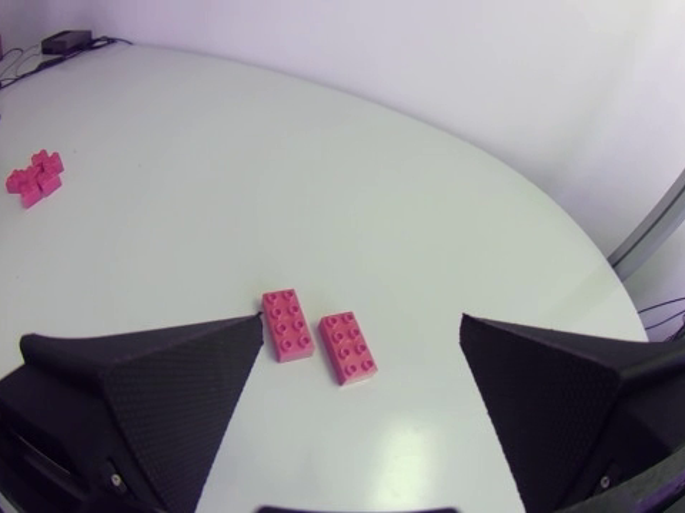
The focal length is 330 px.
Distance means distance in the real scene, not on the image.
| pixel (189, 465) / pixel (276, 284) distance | 26.1 centimetres. |
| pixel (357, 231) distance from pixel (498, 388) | 32.6 centimetres. |
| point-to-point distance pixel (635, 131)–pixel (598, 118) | 11.8 centimetres. |
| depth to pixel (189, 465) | 6.5 centimetres. |
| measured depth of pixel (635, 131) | 48.9 centimetres. |
